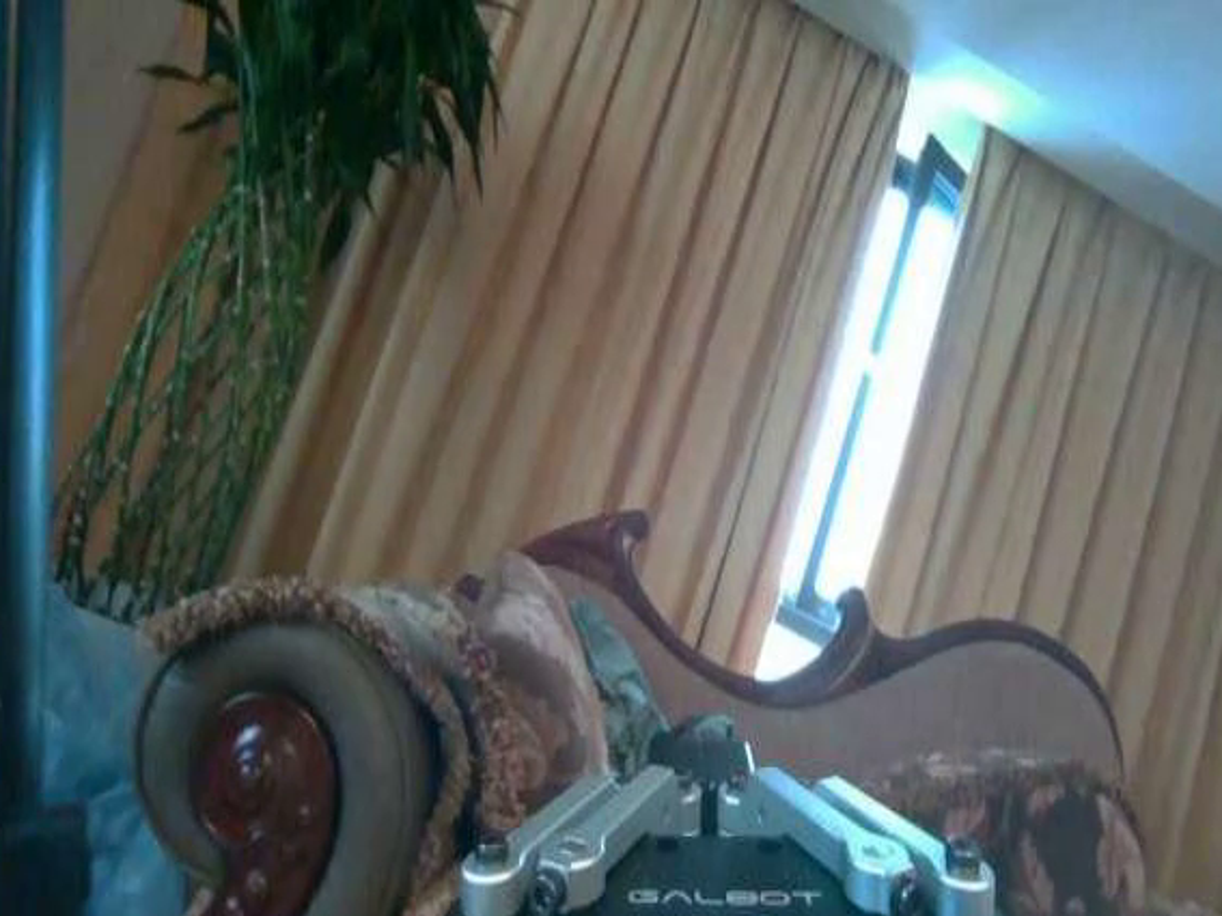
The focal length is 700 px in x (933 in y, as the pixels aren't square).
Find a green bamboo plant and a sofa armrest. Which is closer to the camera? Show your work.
Green bamboo plant: pixel (335, 87), depth ≈ 155.2 cm
Sofa armrest: pixel (285, 755), depth ≈ 74.0 cm
Comparison: 74.0 < 155.2
Closer: sofa armrest
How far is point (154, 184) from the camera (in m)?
2.132
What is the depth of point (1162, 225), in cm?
265.4
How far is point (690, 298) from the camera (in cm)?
237.3
